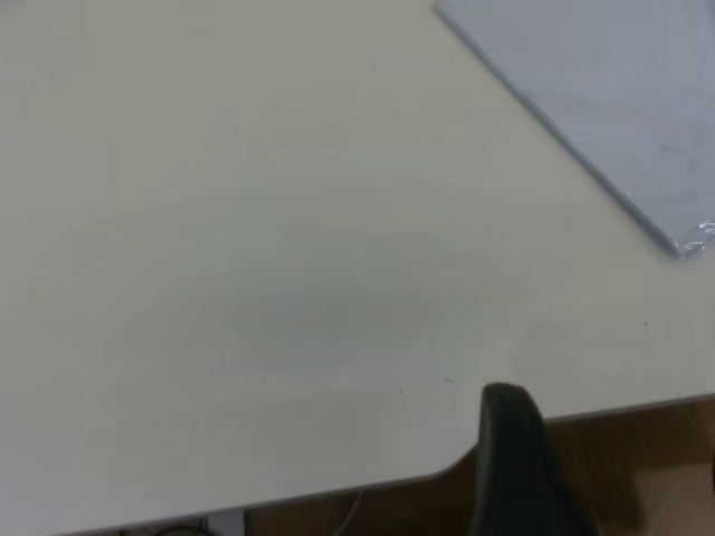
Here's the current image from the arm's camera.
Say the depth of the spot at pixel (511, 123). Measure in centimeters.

It's about 57 centimeters away.

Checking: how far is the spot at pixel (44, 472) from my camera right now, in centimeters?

Roughly 46 centimeters from the viewpoint.

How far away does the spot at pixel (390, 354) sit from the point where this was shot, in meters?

Roughly 0.49 meters from the viewpoint.

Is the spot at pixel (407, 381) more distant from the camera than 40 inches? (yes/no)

No

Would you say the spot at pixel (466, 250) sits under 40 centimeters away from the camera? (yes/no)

No

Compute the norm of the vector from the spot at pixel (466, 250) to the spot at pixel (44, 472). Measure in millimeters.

Straight line: 334 millimeters.

